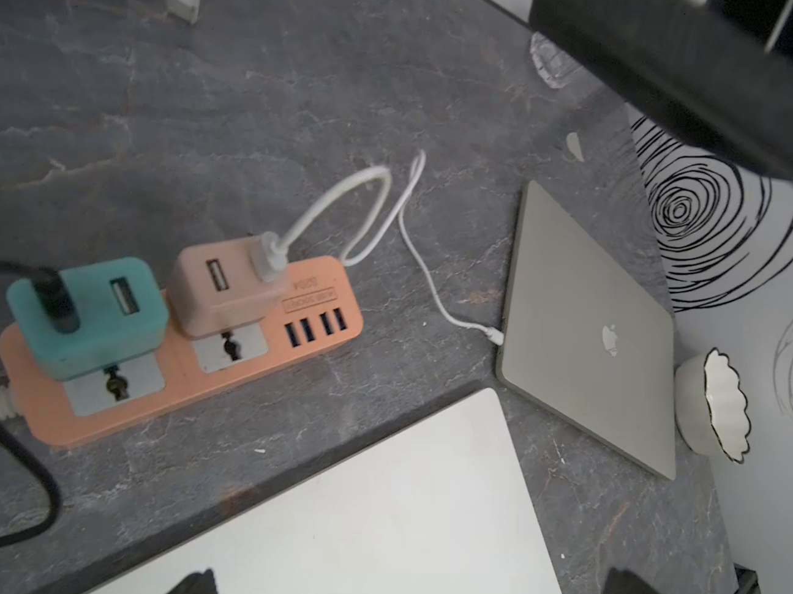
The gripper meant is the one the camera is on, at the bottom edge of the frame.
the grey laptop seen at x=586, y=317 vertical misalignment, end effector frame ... Down: 7.6 cm.
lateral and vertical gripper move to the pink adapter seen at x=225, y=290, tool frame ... Left: 7.1 cm and up: 3.7 cm.
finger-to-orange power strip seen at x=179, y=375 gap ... 14.4 cm.
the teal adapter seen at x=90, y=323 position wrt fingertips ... Left: 10.3 cm, up: 3.6 cm and forward: 6.2 cm.
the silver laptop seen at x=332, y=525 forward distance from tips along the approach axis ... 10.6 cm.
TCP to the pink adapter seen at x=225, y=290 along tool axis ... 9.3 cm.
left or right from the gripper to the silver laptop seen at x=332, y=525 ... Left.
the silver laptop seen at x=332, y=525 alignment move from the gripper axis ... Left: 4.2 cm and down: 9.9 cm.
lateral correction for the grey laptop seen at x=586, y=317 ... Right: 19.4 cm.
